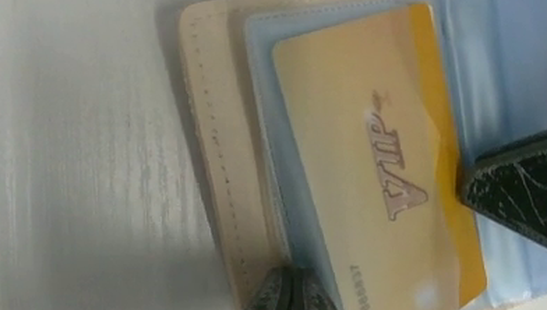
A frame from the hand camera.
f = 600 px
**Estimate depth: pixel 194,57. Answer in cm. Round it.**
Looks like 14cm.

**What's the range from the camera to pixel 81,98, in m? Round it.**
Maybe 0.13m.

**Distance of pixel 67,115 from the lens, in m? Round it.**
Roughly 0.13m from the viewpoint.

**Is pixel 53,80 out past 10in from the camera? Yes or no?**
No

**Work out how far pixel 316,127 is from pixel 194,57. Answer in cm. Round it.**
~3cm

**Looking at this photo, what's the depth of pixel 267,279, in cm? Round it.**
It's 13cm away.

